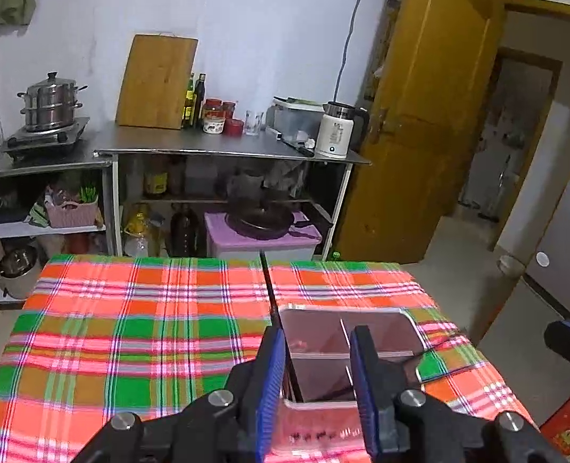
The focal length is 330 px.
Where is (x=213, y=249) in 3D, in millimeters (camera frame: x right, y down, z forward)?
(-327, 81, 1459)

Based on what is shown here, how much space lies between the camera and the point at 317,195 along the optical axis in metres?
1.786

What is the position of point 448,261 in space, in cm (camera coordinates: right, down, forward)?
(128.7, 22.9, 235.1)

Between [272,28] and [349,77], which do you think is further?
[349,77]

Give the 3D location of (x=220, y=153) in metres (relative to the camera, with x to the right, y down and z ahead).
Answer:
(-0.248, -0.298, 1.206)

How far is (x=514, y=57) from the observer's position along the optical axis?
2.339m

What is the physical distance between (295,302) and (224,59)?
135.5 centimetres

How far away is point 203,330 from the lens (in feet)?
1.425

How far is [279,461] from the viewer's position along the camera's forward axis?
288 mm

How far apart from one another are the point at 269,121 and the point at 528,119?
117.47 inches

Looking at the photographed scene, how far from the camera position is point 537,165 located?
7.356ft

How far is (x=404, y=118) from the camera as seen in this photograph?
1554 mm

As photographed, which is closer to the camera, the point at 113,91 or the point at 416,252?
the point at 113,91

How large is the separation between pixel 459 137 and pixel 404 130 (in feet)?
1.616

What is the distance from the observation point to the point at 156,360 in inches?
14.63

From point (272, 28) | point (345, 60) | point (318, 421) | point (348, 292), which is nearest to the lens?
point (318, 421)

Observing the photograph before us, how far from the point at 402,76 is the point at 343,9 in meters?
0.525

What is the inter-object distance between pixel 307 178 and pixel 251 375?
5.997ft

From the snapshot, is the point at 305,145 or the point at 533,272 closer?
the point at 533,272

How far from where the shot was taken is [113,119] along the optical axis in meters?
1.379

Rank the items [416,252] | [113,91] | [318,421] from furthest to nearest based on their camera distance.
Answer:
[416,252] > [113,91] > [318,421]

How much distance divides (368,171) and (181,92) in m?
1.008

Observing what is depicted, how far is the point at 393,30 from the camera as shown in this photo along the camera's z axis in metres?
1.434
